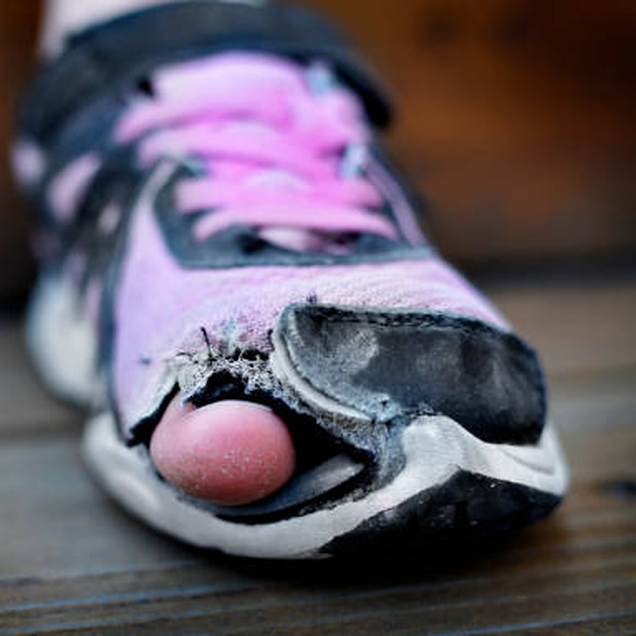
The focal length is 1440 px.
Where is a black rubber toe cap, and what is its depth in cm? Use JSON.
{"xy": [419, 366], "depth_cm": 22.2}
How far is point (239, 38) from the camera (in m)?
0.30
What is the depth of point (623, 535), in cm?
24.5
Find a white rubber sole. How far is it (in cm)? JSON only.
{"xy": [295, 534], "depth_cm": 22.4}
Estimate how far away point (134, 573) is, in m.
0.24
